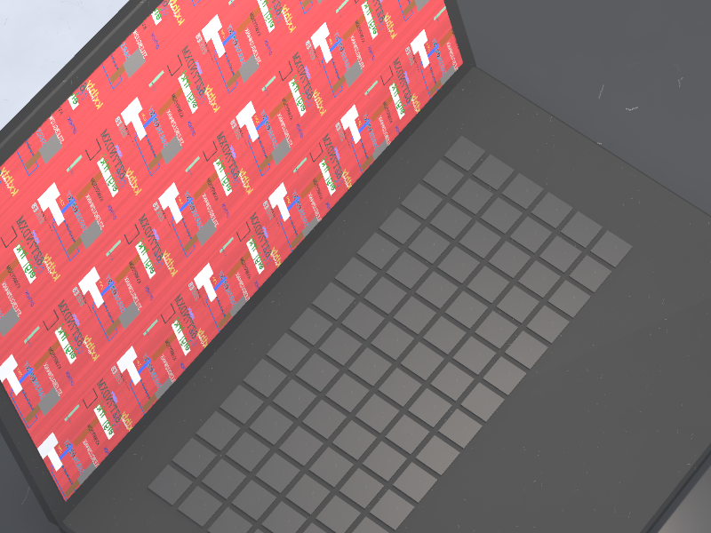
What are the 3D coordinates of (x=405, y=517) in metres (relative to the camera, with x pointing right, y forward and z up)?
(0.025, 1.445, -0.124)

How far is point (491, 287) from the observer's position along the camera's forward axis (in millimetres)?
1512

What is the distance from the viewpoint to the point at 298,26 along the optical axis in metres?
1.449

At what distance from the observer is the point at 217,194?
56.92 inches

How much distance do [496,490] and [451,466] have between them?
2.6 centimetres

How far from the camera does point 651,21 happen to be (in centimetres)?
161.3

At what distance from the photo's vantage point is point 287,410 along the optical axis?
1473 millimetres

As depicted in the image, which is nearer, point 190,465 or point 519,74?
point 190,465

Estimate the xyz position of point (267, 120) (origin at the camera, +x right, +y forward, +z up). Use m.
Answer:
(-0.044, 1.457, 0.073)

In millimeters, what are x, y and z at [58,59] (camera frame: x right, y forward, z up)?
(-237, 2329, 165)

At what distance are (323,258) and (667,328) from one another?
181 mm

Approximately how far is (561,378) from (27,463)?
27.7 cm

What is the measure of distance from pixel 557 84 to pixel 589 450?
22.8 cm

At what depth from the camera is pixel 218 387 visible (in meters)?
1.480

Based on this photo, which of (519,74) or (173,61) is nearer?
(173,61)

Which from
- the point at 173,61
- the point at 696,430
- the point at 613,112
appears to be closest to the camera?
the point at 173,61

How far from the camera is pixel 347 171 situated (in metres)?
1.524

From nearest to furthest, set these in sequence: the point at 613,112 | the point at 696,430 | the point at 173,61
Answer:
the point at 173,61
the point at 696,430
the point at 613,112

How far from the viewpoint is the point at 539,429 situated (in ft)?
4.831

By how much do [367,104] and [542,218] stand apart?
11.0cm

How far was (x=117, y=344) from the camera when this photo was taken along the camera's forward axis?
1.426 metres

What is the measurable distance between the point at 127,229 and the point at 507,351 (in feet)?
0.712
